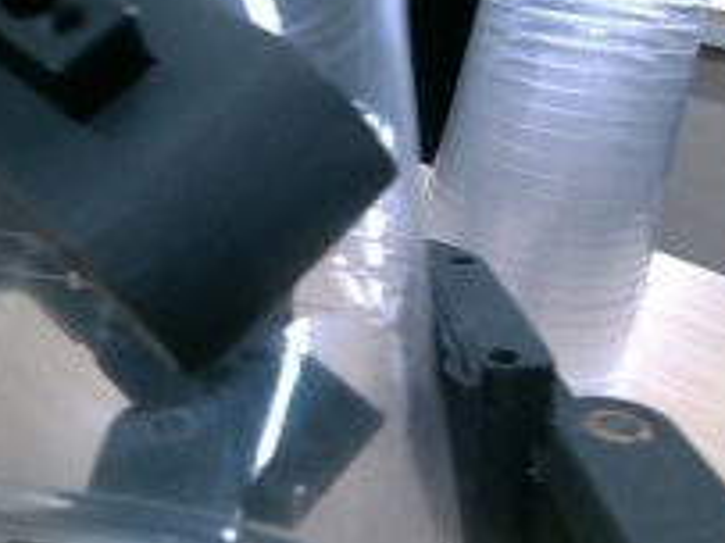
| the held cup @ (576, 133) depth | 18.2 cm |
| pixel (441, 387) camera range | 8.3 cm |
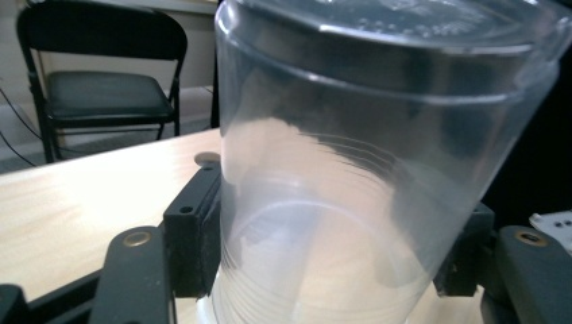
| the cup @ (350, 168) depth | 5.5 cm |
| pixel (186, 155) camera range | 48.0 cm |
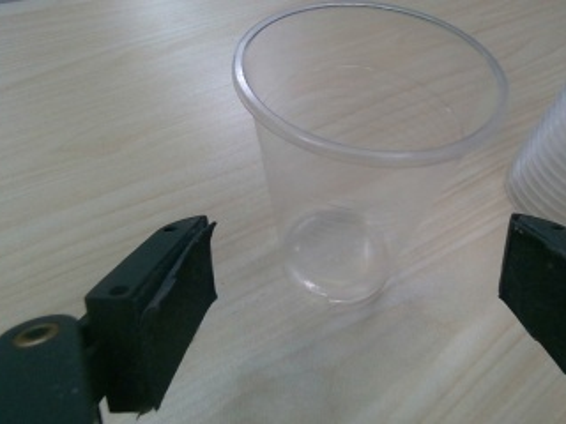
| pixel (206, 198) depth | 19.2 cm |
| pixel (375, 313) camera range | 15.5 cm |
